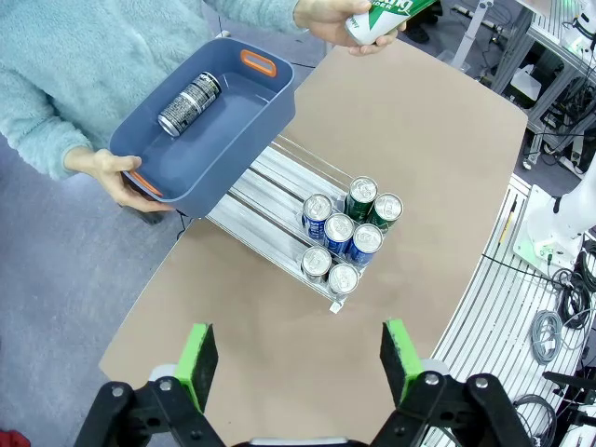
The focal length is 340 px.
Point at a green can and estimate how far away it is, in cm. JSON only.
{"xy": [360, 197], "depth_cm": 58.2}
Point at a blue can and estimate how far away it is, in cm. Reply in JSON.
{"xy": [367, 239], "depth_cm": 55.9}
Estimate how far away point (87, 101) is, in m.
0.510
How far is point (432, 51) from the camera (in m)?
2.020
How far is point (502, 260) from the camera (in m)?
0.818
